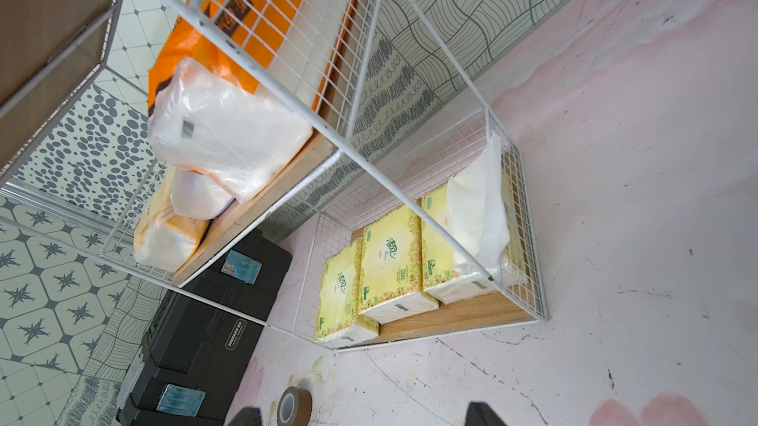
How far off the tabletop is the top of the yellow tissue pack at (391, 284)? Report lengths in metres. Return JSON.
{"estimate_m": 0.068}
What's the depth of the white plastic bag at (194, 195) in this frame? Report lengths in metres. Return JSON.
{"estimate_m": 0.258}
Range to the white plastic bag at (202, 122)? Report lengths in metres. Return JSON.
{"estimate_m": 0.149}
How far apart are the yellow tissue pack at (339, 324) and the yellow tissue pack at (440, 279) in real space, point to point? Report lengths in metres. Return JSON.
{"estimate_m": 0.163}
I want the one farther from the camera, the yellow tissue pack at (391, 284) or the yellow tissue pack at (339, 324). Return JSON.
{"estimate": "yellow tissue pack at (339, 324)"}
